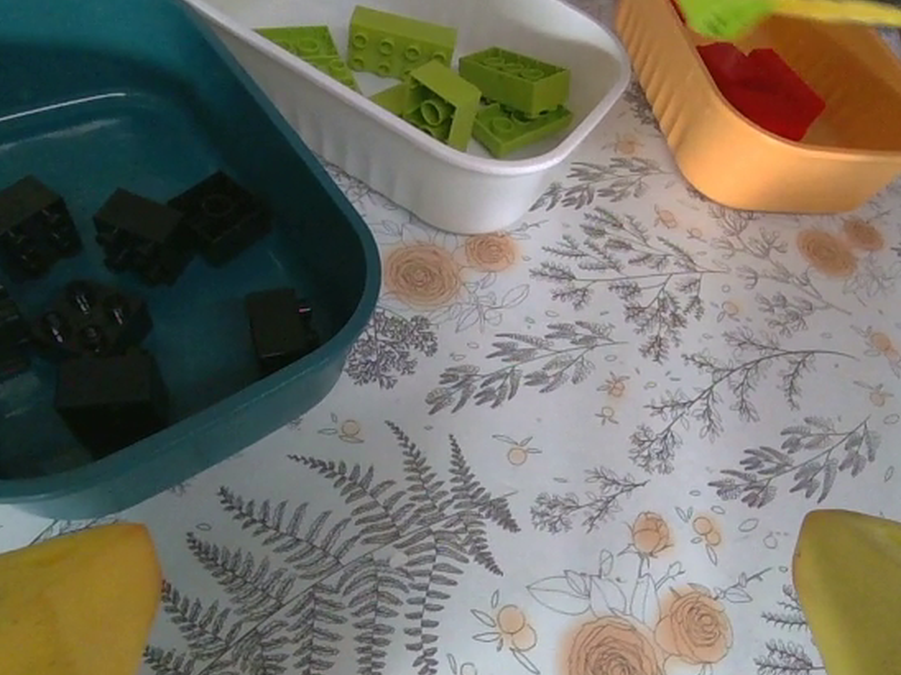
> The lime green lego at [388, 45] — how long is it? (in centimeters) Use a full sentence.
Along its longest axis, the lime green lego at [388, 45] measures 6.2 cm.
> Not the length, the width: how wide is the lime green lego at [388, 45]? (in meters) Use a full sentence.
The breadth of the lime green lego at [388, 45] is about 0.035 m.
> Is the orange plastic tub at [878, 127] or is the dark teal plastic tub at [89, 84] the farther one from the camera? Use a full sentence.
When the orange plastic tub at [878, 127] and the dark teal plastic tub at [89, 84] are compared by camera distance, the farther is the orange plastic tub.
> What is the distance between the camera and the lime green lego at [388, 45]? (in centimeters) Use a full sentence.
In camera coordinates, the lime green lego at [388, 45] has a depth of 38.2 cm.
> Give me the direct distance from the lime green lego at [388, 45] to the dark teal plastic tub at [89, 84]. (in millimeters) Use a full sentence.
The lime green lego at [388, 45] and the dark teal plastic tub at [89, 84] sit about 164 mm from each other.
